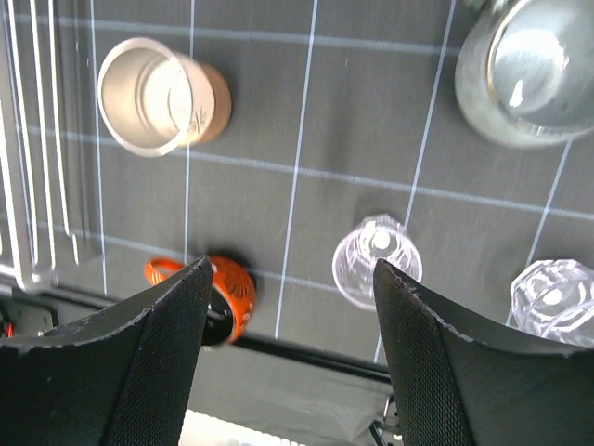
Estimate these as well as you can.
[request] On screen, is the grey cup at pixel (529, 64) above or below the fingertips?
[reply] above
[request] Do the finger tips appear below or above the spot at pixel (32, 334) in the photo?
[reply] above
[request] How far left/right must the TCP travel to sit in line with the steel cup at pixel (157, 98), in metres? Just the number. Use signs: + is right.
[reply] -0.123
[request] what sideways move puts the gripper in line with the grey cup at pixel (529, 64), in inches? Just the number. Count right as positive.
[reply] 6.7
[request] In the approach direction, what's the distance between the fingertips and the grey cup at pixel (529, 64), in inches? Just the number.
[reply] 6.9
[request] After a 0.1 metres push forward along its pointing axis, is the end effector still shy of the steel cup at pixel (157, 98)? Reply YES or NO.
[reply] YES
